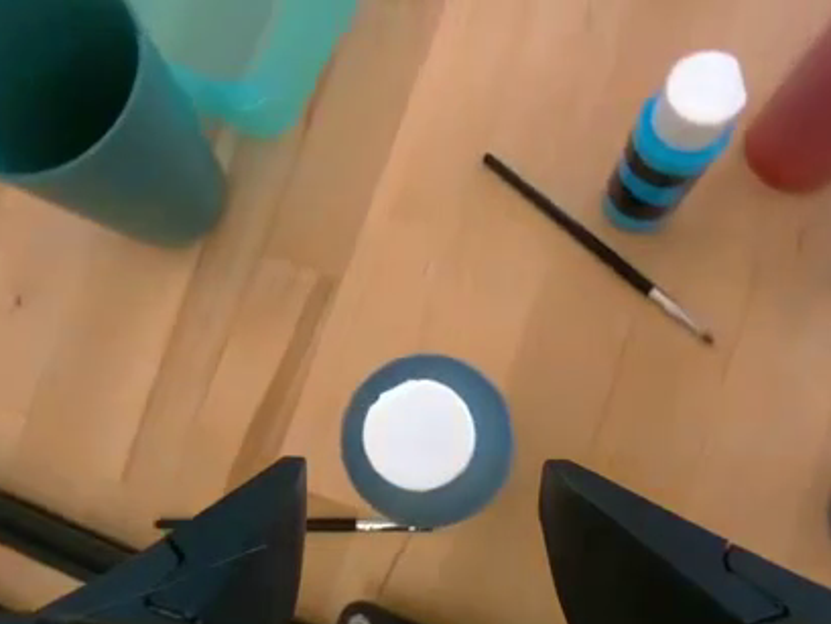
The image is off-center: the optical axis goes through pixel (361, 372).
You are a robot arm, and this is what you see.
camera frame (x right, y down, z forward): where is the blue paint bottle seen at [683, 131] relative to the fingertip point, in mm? 103, -104, 119
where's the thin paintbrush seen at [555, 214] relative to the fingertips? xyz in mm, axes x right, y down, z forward 85, -96, 212
